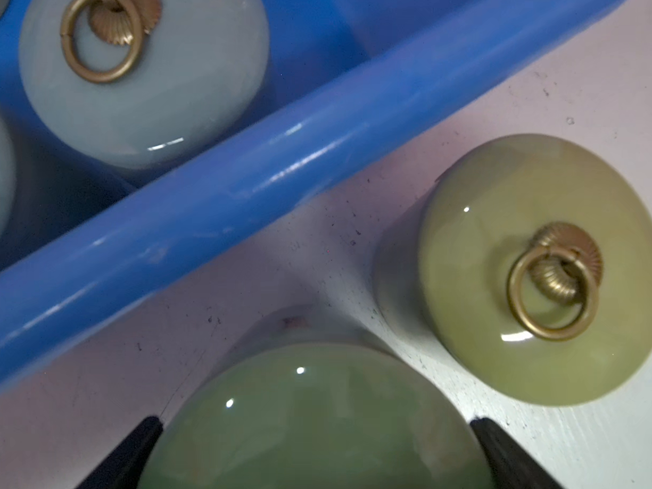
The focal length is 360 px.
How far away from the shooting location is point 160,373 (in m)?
0.18

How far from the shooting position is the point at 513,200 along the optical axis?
0.11 m

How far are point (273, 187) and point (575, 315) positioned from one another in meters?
0.09

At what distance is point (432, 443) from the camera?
0.243 feet

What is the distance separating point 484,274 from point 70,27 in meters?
0.14

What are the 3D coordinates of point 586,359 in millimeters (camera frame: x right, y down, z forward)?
(74, 31, 105)

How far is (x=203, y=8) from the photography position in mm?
108

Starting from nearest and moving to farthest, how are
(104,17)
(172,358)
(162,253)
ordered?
(162,253) → (104,17) → (172,358)

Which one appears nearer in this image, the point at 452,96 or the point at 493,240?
the point at 452,96

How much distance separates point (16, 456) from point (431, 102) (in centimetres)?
23.7

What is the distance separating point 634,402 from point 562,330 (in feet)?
0.49

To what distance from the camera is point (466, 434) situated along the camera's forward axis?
3.13 inches

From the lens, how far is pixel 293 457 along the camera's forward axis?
0.225 ft

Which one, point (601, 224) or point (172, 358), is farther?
point (172, 358)

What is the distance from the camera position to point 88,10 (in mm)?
102

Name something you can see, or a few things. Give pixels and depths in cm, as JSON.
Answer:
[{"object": "olive canister", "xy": [542, 272], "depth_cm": 10.3}, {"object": "green tea canister", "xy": [315, 464], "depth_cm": 6.8}, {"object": "blue basket", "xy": [188, 210], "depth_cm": 7.0}]

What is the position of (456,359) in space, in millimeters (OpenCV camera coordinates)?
(40, 33, 112)

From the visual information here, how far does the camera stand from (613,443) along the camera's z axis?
0.19 m
